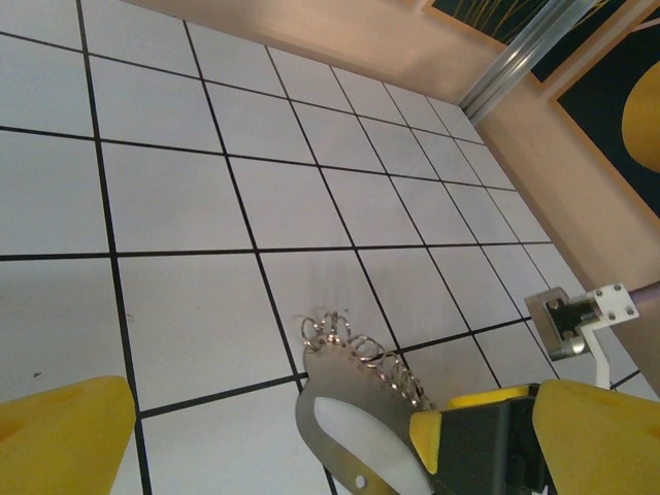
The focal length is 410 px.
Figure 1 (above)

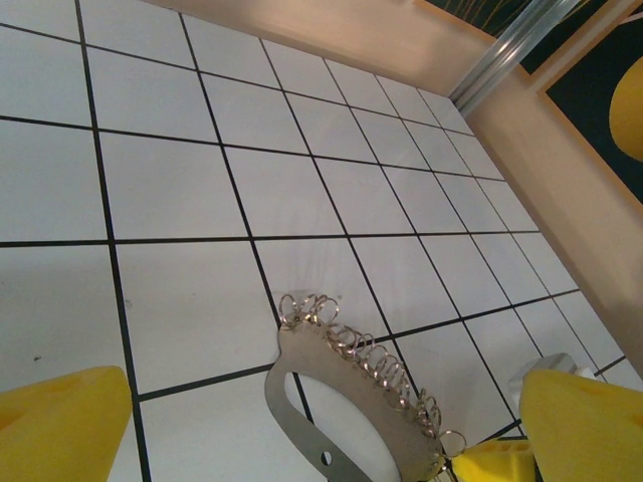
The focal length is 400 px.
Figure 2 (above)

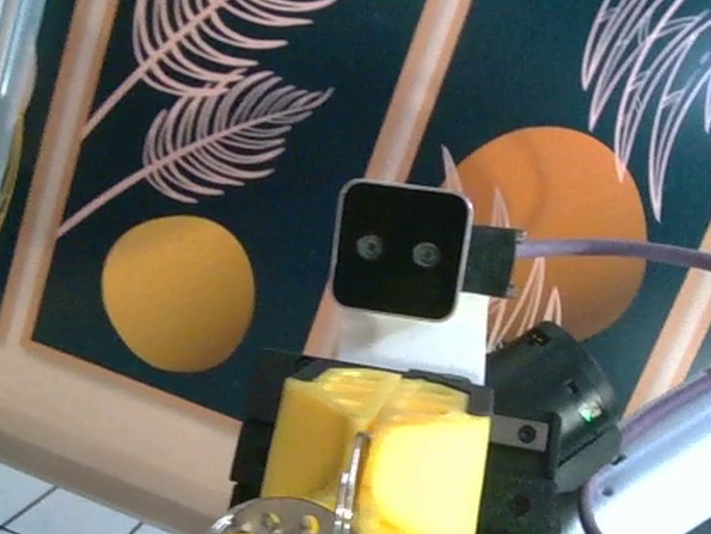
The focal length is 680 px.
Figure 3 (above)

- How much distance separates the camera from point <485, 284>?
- 223 mm
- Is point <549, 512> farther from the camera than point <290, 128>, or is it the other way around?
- point <290, 128>
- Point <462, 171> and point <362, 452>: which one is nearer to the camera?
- point <362, 452>
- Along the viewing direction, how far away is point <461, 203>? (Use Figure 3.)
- 215 mm
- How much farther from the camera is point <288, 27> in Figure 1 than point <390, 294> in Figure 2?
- 163 mm
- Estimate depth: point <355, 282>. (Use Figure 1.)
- 351 mm
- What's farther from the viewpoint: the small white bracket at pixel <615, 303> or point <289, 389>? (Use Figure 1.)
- point <289, 389>
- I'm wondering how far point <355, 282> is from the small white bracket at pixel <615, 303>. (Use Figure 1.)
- 186 mm
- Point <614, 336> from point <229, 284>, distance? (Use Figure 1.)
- 531 mm
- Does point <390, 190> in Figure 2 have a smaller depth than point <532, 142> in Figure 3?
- yes
